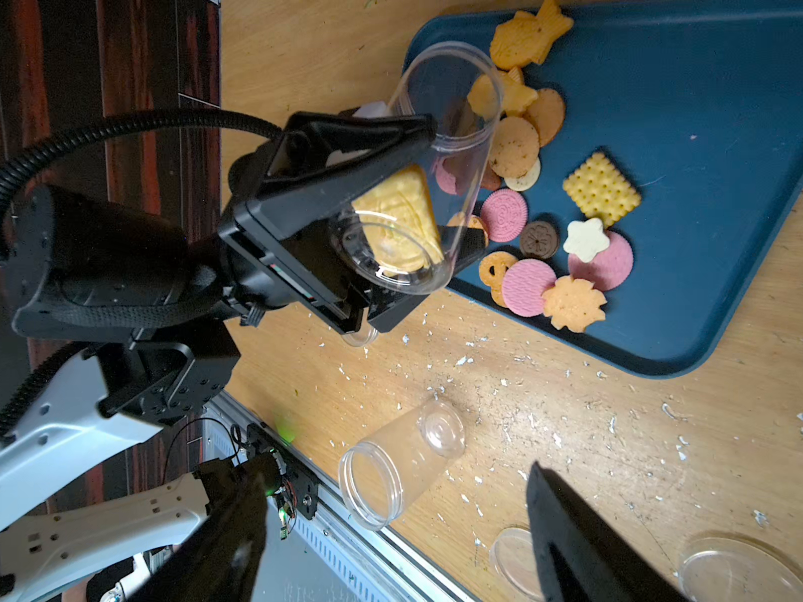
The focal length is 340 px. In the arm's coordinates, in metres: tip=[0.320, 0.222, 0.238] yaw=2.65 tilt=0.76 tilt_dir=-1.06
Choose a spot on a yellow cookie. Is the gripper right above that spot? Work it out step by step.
Yellow cookie: at (595, 186)
Going straight down, the gripper lands at: (570, 350)
Offset right in the picture ≈ 0.012 m
Offset up in the picture ≈ 0.114 m
Picture right, in the arm's axes = (cos(yaw), sin(yaw)) = (cos(2.65), sin(2.65)) = (-0.882, 0.472)
Picture up, in the arm's axes = (-sin(yaw), cos(yaw)) = (-0.472, -0.882)
Move = offset right × picture right + offset up × picture up = 0.012 × (-0.882, 0.472) + 0.114 × (-0.472, -0.882) = (-0.064, -0.095) m
New position = tip + move = (0.320, 0.222) + (-0.064, -0.095) = (0.256, 0.127) m
Length of the move = √((-0.064)² + (-0.095)²) = 0.115 m
Lined up (within 0.02 m)? 0.115 ≥ 0.02, so no
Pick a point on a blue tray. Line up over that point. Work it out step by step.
Blue tray: at (743, 73)
Going straight down, the gripper lands at: (570, 350)
Offset right in the picture ≈ 0.085 m
Offset up in the picture ≈ 0.167 m
Picture right, in the arm's axes = (cos(yaw), sin(yaw)) = (cos(2.65), sin(2.65)) = (-0.882, 0.472)
Picture up, in the arm's axes = (-sin(yaw), cos(yaw)) = (-0.472, -0.882)
Move = offset right × picture right + offset up × picture up = 0.085 × (-0.882, 0.472) + 0.167 × (-0.472, -0.882) = (-0.154, -0.107) m
New position = tip + move = (0.320, 0.222) + (-0.154, -0.107) = (0.166, 0.115) m
Length of the move = √((-0.154)² + (-0.107)²) = 0.188 m
Lined up to begin with (within 0.02 m)? 0.188 ≥ 0.02, so no
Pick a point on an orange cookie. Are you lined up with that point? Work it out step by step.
Orange cookie: at (515, 145)
Going straight down, the gripper lands at: (570, 350)
Offset right in the picture ≈ -0.045 m
Offset up in the picture ≈ 0.153 m
Picture right, in the arm's axes = (cos(yaw), sin(yaw)) = (cos(2.65), sin(2.65)) = (-0.882, 0.472)
Picture up, in the arm's axes = (-sin(yaw), cos(yaw)) = (-0.472, -0.882)
Move = offset right × picture right + offset up × picture up = -0.045 × (-0.882, 0.472) + 0.153 × (-0.472, -0.882) = (-0.033, -0.156) m
New position = tip + move = (0.320, 0.222) + (-0.033, -0.156) = (0.287, 0.066) m
Length of the move = √((-0.033)² + (-0.156)²) = 0.159 m
Lined up (within 0.02 m)? 0.159 ≥ 0.02, so no
